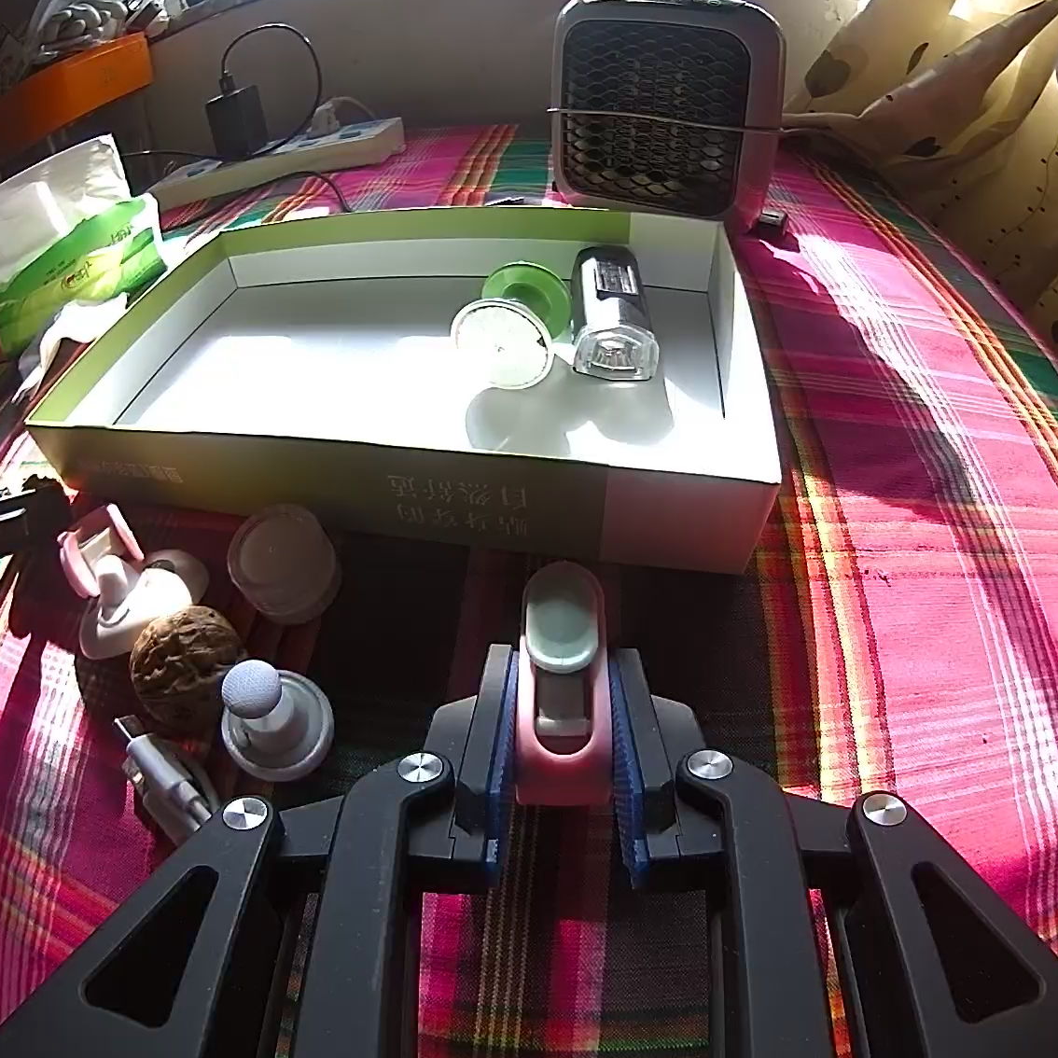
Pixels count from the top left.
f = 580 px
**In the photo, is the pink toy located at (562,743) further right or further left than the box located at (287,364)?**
Right

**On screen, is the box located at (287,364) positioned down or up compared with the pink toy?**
Up

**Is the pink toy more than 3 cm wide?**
No

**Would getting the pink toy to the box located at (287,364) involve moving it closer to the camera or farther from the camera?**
Farther

